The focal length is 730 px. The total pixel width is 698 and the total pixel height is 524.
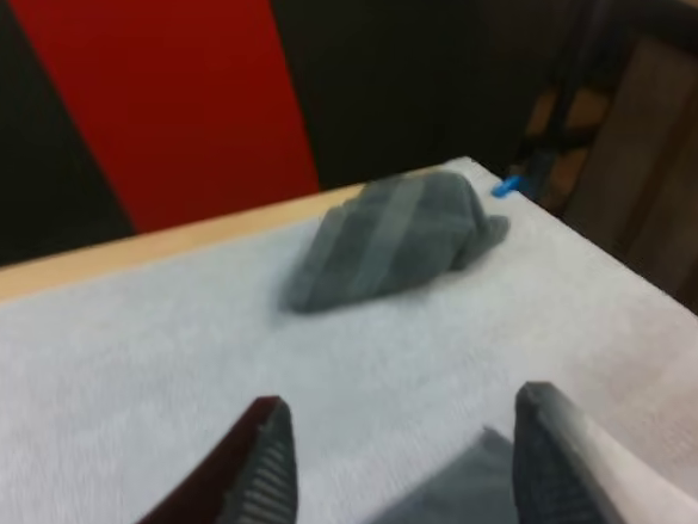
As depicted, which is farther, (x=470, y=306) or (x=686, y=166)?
(x=686, y=166)

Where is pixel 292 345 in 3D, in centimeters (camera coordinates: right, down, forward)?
(-3.8, 5.6, 49.0)

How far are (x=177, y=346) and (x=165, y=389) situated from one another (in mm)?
35

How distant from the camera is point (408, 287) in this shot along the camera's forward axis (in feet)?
1.850

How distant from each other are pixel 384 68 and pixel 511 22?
22.8 cm

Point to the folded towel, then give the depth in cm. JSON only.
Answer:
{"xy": [452, 512], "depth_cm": 42.2}

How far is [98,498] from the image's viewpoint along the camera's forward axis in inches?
15.02

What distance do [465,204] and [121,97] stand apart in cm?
42.3

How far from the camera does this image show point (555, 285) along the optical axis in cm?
60.7

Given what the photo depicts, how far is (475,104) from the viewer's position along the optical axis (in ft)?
3.958

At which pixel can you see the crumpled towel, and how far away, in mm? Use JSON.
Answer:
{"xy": [393, 240], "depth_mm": 600}

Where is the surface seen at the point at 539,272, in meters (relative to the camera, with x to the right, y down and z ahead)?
(0.163, 0.009, 0.616)

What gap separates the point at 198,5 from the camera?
0.820m

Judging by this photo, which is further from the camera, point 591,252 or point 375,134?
point 375,134

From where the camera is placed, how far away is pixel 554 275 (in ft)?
2.032

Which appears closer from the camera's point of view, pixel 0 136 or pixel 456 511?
pixel 456 511

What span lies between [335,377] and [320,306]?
0.066 m

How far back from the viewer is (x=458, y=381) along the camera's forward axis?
0.500 meters

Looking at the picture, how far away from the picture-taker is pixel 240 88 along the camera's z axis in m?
0.920
